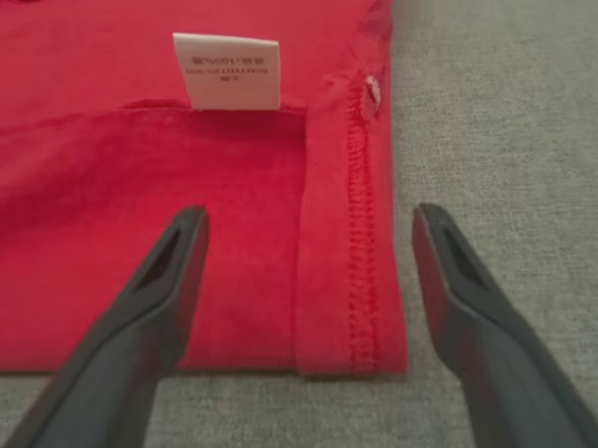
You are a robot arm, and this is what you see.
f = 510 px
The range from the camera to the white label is 13 cm.
